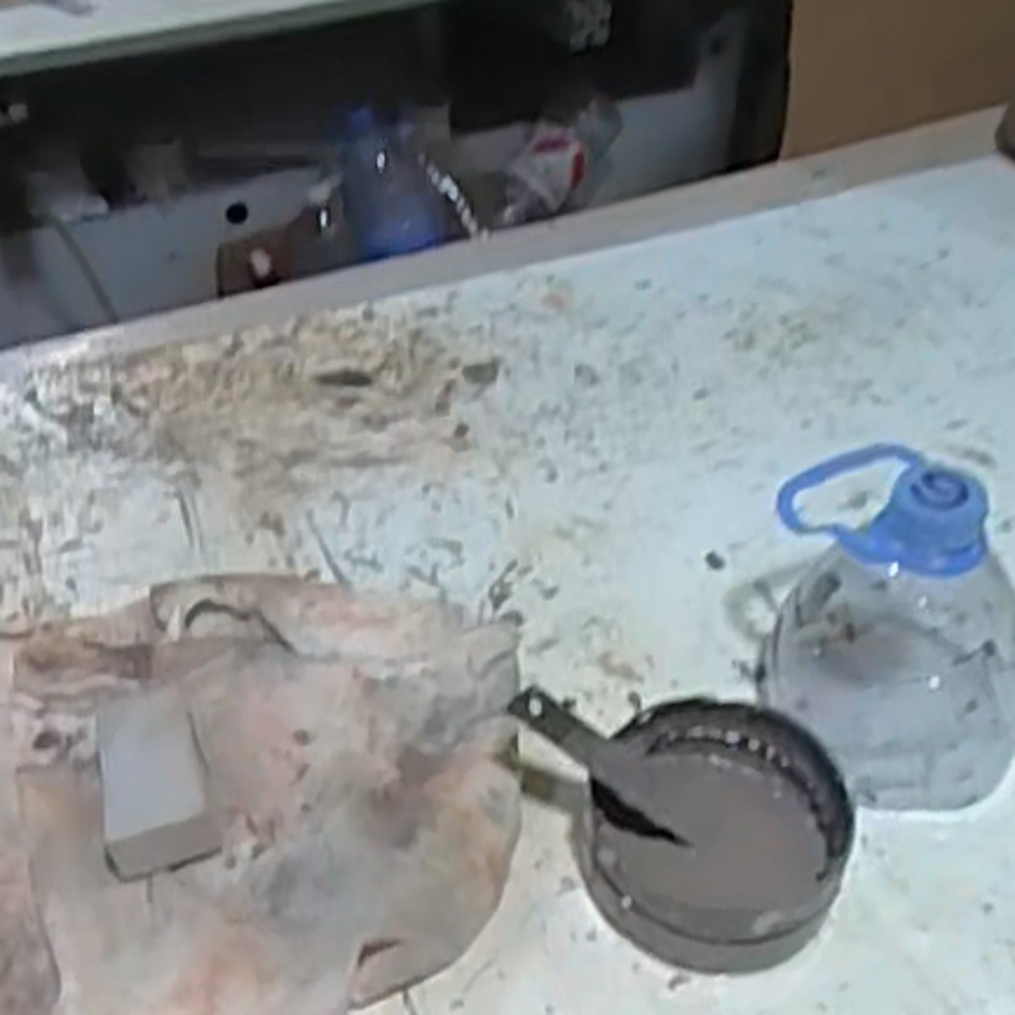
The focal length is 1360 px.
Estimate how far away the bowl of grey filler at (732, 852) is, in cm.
49.1
